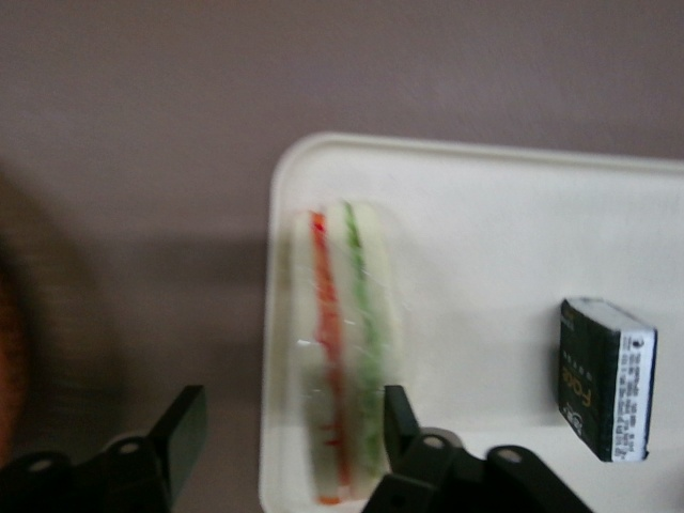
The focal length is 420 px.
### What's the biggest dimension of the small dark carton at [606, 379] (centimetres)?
About 8.7 cm, I think.

